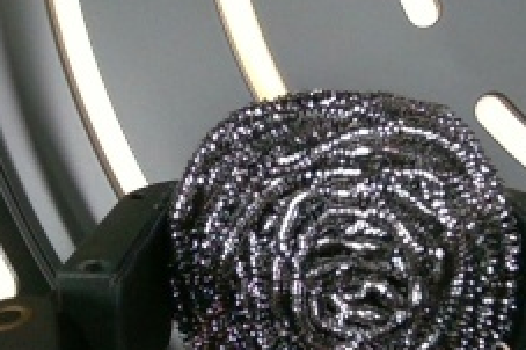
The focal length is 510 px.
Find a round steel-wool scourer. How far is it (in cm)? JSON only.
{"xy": [346, 237], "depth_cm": 6.6}
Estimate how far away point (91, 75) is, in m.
0.125
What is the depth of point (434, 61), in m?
0.119
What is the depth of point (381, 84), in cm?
12.1
